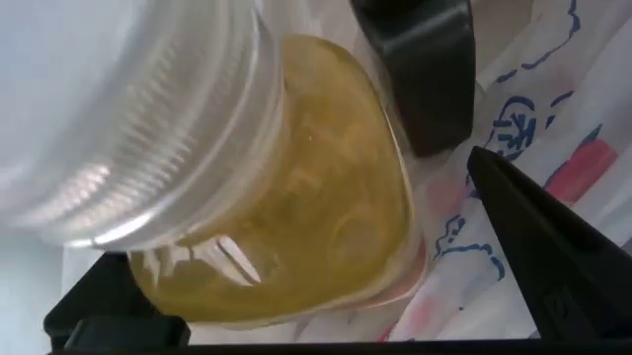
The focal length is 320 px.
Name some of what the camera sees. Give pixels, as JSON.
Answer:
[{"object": "yellow bottle", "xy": [276, 197]}]

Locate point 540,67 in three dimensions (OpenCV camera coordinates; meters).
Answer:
(0.113, -0.054, 0.159)

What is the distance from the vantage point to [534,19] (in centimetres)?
18.4

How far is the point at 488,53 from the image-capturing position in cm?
18.9

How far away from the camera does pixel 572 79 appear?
0.14 metres

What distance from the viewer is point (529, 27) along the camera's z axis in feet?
0.60

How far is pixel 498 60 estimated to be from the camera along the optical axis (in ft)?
0.61

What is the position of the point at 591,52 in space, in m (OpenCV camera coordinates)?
(0.122, -0.054, 0.140)

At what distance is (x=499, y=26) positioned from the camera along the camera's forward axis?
0.19 m

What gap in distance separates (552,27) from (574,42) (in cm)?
2.4

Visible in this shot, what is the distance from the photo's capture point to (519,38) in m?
0.18

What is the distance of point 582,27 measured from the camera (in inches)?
6.01
